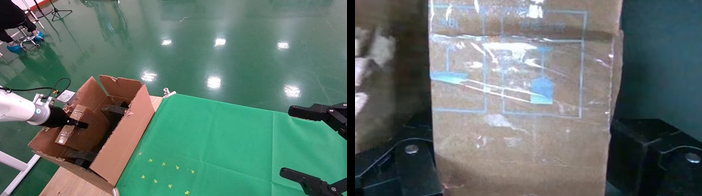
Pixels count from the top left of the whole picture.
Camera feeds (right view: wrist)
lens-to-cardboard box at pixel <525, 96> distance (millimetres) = 118
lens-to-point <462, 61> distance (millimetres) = 115
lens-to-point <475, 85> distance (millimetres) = 117
